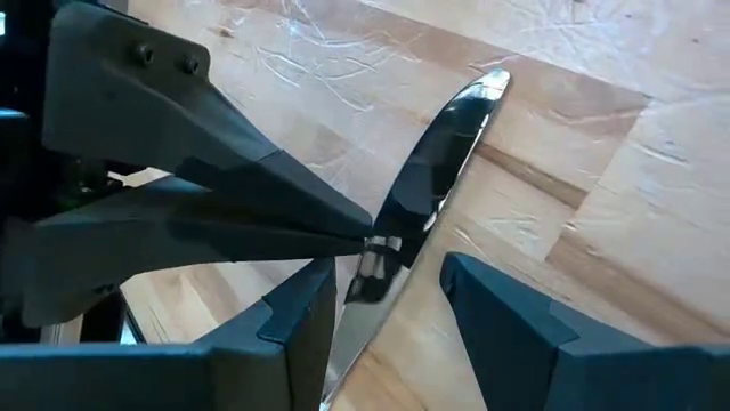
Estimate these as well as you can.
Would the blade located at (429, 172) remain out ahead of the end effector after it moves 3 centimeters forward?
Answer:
Nope.
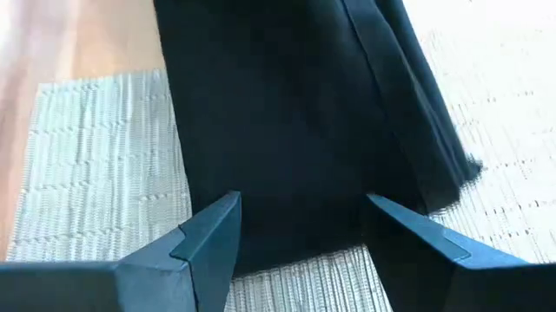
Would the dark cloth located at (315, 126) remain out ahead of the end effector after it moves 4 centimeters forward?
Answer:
Nope.
